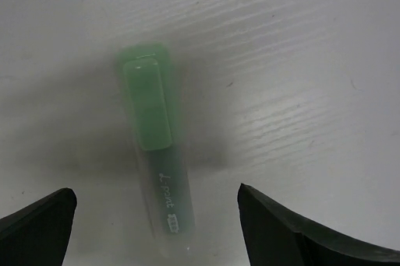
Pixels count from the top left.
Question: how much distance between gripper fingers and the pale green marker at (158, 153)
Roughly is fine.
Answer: 0.02 metres.

